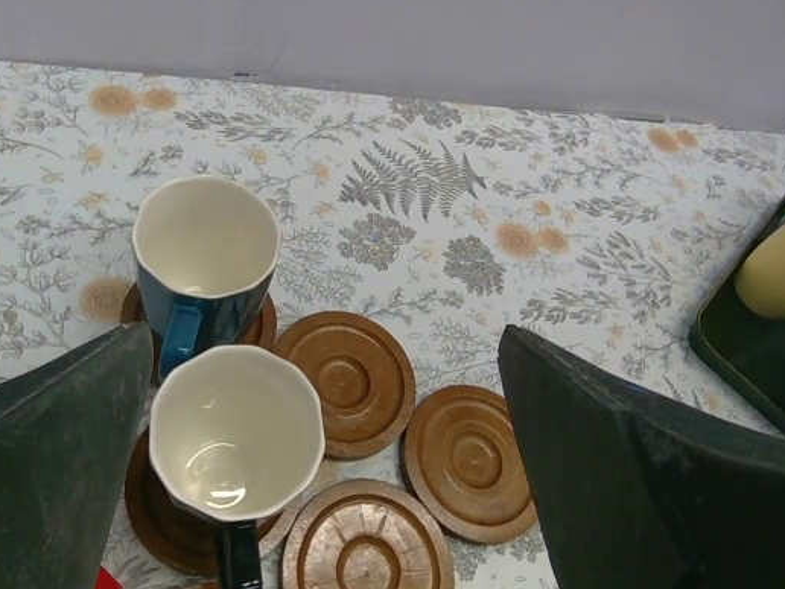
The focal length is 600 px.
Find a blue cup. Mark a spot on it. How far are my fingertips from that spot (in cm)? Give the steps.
Where the fingertips would meet: pixel (326, 339), depth ≈ 14.9 cm
Blue cup: pixel (203, 235), depth ≈ 36.9 cm
Ahead = object depth - fingertip depth = 36.9 - 14.9 = 22.0 cm
Right of the fingertips ≈ -7.8 cm
Down from the fingertips ≈ -3.8 cm
Distance = √(ahead² + right² + down²) = √(22.0² + (-7.8)² + (-3.8)²) = 23.6 cm
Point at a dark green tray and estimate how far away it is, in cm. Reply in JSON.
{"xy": [758, 353], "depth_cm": 54.6}
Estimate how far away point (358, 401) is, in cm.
42.3
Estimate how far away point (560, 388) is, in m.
0.112
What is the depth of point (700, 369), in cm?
52.4
